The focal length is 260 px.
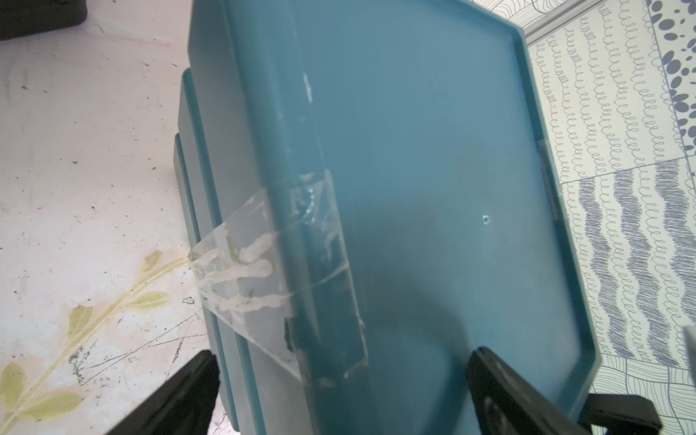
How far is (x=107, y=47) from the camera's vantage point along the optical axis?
0.225 metres

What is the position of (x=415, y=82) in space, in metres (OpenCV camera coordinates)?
(0.026, -0.048, 0.100)

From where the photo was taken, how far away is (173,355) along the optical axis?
0.223 m

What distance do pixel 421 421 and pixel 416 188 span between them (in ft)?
0.221

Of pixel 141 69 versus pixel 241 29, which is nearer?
pixel 241 29

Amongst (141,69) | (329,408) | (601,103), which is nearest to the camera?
(329,408)

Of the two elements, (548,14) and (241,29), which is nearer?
(241,29)

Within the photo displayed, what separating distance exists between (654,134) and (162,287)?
31.69 inches

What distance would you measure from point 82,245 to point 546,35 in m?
0.894

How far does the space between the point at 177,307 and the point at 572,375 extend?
0.932 feet

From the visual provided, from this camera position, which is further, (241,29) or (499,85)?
(499,85)

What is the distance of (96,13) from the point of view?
0.733 ft

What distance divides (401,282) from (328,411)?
3.8 cm

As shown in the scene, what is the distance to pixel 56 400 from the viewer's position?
182 mm

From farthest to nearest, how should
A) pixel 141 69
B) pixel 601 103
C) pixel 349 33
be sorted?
1. pixel 601 103
2. pixel 141 69
3. pixel 349 33

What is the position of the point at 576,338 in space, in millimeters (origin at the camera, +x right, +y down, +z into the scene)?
(137, 68, 161)

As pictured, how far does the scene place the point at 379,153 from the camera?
0.278 feet

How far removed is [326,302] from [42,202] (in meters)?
0.256

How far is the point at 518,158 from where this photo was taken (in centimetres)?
14.7

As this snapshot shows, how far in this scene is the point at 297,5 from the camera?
7.2cm

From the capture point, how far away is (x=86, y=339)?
19.4 centimetres

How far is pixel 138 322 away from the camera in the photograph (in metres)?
0.213

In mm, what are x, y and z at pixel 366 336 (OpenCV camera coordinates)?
(5, 30, 72)
